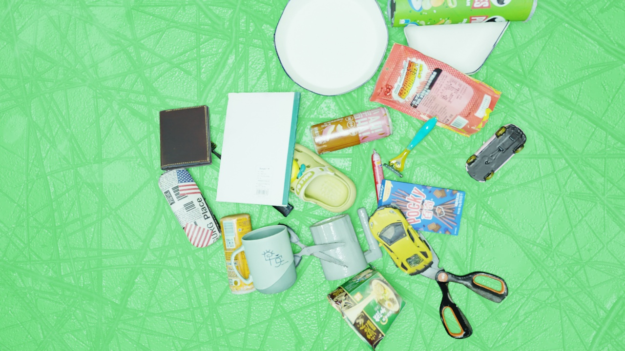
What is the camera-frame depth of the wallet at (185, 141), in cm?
84.6
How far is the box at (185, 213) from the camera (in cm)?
84.1
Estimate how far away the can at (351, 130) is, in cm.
82.9
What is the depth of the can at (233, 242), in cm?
85.2
